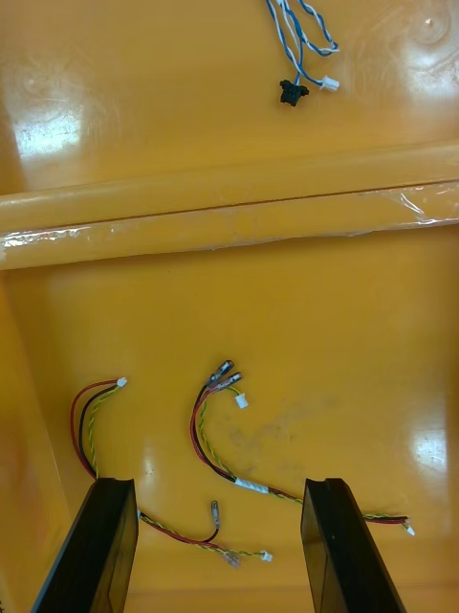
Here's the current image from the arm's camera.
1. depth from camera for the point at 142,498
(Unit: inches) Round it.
About 11in from the camera.
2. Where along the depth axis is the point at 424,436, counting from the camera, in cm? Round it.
Its depth is about 24cm.
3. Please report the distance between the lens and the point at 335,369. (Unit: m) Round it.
I'd estimate 0.24m.
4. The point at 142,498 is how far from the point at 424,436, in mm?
Approximately 199mm.
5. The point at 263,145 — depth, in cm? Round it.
Somewhere near 21cm.
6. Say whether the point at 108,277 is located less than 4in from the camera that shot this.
no
